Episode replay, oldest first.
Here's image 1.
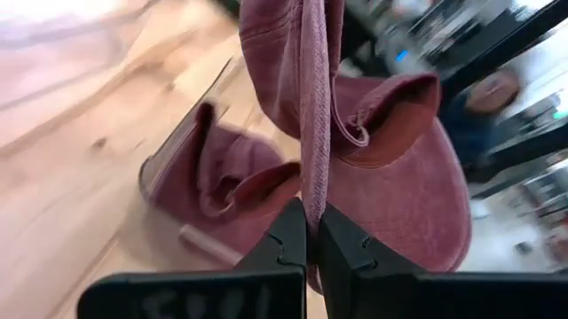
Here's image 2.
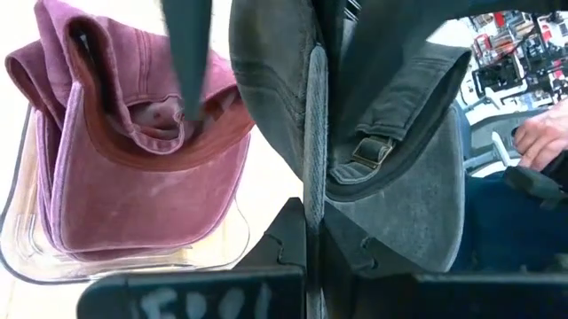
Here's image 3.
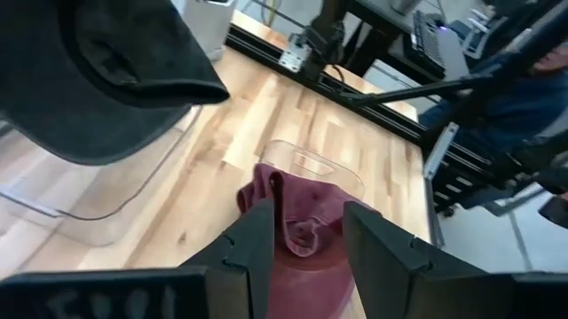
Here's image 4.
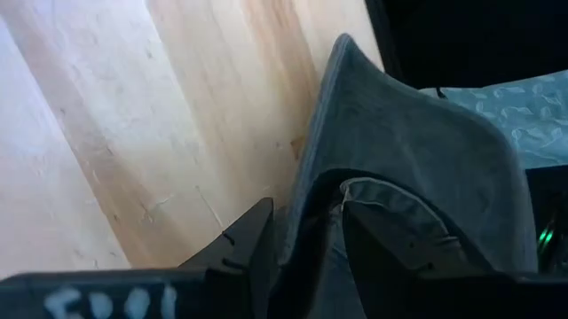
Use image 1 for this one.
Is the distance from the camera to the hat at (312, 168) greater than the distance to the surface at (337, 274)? Yes
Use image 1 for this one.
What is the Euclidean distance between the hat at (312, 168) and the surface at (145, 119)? 29.0 cm
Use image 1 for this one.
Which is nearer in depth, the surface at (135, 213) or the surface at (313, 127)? The surface at (313, 127)
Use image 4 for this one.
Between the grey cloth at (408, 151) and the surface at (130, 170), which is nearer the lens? The surface at (130, 170)
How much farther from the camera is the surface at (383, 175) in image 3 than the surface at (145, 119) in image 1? 33.0 cm
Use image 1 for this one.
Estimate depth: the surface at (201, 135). 31.6 cm
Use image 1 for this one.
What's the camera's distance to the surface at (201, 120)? 31.5 cm
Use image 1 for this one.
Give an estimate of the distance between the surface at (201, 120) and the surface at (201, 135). 1.7 cm
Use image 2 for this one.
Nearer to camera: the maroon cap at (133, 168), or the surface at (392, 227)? The surface at (392, 227)
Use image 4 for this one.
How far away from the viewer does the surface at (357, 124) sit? 16.7 cm
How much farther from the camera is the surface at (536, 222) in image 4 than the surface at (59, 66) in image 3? 9.5 cm
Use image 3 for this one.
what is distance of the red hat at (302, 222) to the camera 39.2 cm
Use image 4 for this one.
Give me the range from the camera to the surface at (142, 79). 11.7 cm
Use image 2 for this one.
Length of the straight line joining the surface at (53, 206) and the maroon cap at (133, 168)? 6.3 cm
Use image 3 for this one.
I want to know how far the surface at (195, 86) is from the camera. 30.9 cm
